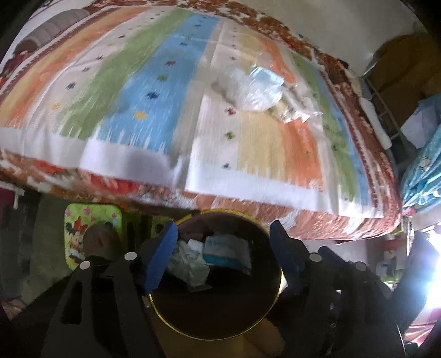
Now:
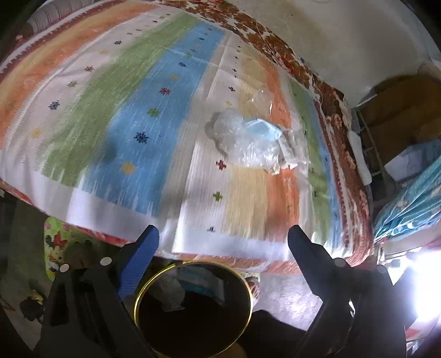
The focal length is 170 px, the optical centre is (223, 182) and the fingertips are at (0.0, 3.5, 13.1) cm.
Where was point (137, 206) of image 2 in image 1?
[149, 144]
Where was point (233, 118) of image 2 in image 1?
[234, 70]
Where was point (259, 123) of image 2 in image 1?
[260, 72]
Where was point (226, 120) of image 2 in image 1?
[229, 72]
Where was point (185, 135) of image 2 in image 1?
[193, 90]
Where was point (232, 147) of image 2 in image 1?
[237, 91]
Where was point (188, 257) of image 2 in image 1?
[204, 202]
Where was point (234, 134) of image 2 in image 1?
[237, 79]
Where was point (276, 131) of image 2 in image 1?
[278, 78]
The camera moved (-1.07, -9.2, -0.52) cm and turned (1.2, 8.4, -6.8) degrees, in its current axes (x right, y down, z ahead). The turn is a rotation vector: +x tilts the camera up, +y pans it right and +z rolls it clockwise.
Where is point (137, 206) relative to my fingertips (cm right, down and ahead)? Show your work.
In image 1: (149, 144)
Lens distortion: too large to triangulate
Depth by eye ≈ 20.4 cm
Right of the camera ≈ -11.4 cm
Down from the camera ≈ 3.3 cm
From the fingertips = (right, down, depth) - fingertips = (-11.4, 3.3, 20.4) - (0.0, 3.5, 13.1) = (-11.4, -0.2, 7.3) cm
Between the fingers? no
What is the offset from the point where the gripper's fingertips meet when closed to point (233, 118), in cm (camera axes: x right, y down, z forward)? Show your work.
In image 1: (234, 70)
Lens distortion: too large to triangulate
Depth by eye ≈ 27.7 cm
Right of the camera ≈ 1.7 cm
Down from the camera ≈ -11.0 cm
From the fingertips = (right, down, depth) - fingertips = (1.7, -11.0, 27.7) - (0.0, 3.5, 13.1) = (1.7, -14.5, 14.6) cm
Between the fingers? no
